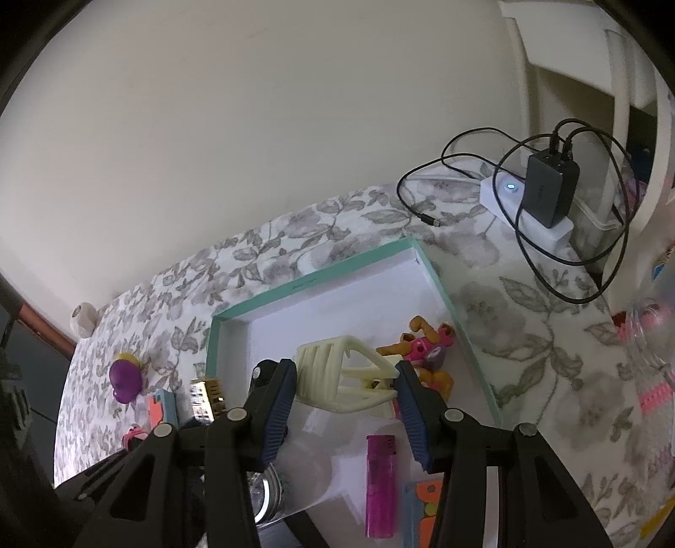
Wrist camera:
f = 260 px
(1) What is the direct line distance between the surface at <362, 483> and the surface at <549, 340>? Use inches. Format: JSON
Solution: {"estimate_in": 7.2}
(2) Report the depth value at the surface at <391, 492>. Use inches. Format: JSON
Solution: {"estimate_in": 5.3}
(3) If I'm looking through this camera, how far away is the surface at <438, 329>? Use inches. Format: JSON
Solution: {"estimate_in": 7.5}
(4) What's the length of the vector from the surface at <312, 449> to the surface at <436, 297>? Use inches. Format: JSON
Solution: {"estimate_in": 6.5}
